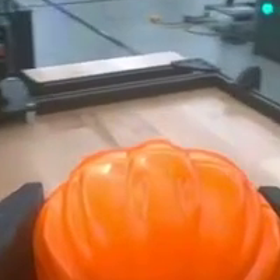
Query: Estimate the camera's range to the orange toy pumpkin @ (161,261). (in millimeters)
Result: 78 mm
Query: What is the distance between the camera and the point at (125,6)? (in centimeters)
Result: 480.4 cm
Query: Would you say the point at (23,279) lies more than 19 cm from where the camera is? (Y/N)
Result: N
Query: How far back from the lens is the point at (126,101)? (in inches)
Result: 26.7 in
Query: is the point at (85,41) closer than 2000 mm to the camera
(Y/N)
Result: N
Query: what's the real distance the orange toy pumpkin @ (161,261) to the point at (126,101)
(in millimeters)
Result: 605 mm
